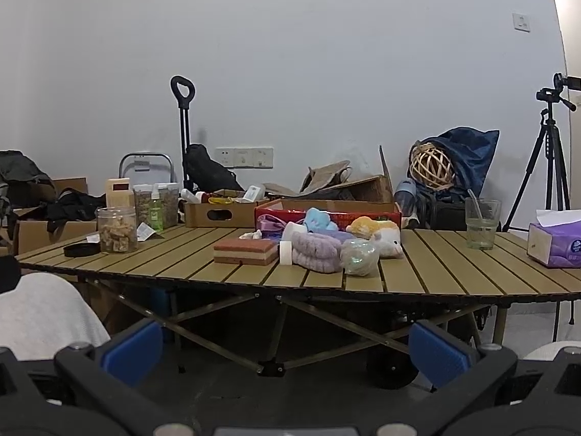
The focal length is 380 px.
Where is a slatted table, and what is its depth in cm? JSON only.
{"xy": [465, 268], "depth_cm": 60.9}
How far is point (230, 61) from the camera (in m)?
1.560
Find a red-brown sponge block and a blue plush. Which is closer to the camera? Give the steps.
Red-brown sponge block: pixel (247, 251), depth ≈ 66.1 cm
Blue plush: pixel (320, 218), depth ≈ 77.0 cm
Comparison: 66.1 < 77.0
Closer: red-brown sponge block
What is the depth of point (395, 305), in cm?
61.9
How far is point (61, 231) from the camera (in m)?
1.115
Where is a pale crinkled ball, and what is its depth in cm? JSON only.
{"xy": [359, 256], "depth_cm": 57.4}
